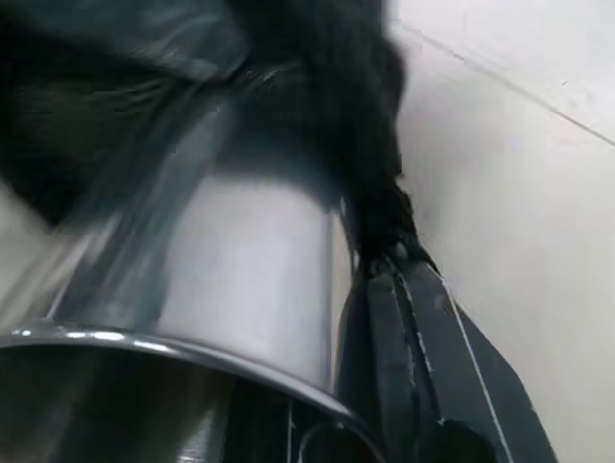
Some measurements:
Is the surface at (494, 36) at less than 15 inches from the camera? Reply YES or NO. YES.
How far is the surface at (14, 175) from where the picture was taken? Approx. 4.1 inches.
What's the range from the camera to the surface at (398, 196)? Approx. 3.7 inches.
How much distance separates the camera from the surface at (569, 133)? Approx. 6.9 inches.
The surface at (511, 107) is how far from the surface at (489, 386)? Approx. 5.8 inches.
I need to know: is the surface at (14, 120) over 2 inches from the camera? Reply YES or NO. YES.
